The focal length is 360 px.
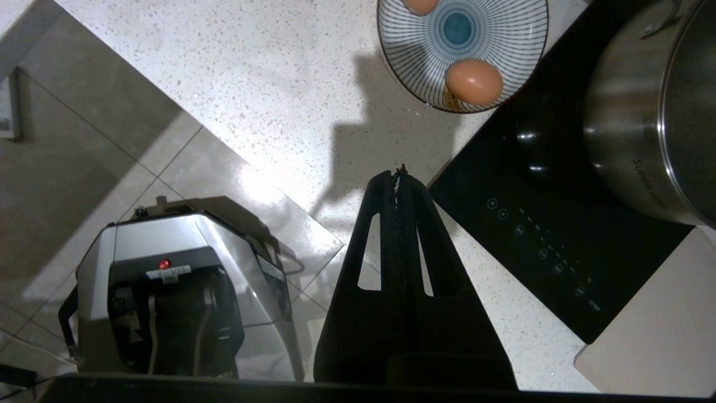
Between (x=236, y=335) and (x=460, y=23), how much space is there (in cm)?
96.3

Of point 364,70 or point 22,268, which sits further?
point 22,268

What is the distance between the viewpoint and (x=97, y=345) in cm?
90.5

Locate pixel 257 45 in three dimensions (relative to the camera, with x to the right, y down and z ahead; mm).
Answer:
(-103, -156, 354)

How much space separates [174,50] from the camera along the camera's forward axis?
0.343 meters

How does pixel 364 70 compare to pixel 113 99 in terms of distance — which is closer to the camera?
pixel 364 70

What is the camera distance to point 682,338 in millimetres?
482

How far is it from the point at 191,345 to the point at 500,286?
894mm

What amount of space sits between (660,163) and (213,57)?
16.88 inches

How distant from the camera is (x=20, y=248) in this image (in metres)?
1.087

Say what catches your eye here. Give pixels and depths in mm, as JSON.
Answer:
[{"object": "steel pot", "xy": [654, 106], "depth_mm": 310}]

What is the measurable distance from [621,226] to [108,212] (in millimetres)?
1291

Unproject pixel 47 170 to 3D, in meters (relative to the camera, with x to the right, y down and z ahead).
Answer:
(-0.936, -0.098, 1.063)

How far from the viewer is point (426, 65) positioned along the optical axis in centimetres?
37.6

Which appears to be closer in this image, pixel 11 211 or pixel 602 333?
pixel 602 333

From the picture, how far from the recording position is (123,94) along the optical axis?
1059 millimetres

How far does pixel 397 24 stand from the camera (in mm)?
360

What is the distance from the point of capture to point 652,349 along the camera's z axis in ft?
1.561
